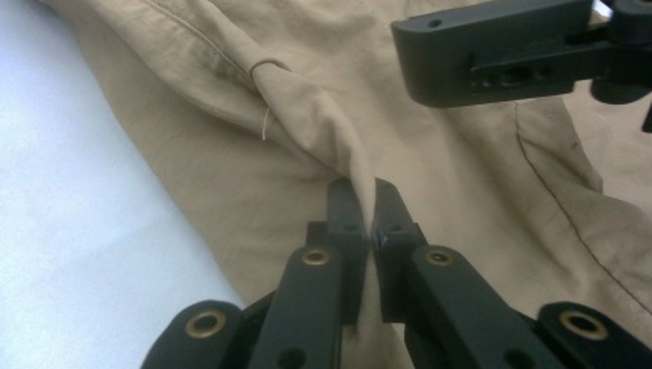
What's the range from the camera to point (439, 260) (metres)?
About 0.073 metres from the camera.

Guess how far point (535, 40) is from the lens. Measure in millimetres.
Looks like 82 millimetres.

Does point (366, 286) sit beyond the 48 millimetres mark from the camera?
Yes

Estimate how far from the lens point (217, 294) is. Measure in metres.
Estimated at 0.134 metres.

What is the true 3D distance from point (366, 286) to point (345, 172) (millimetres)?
Best guess: 36 millimetres.

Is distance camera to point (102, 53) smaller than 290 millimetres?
Yes

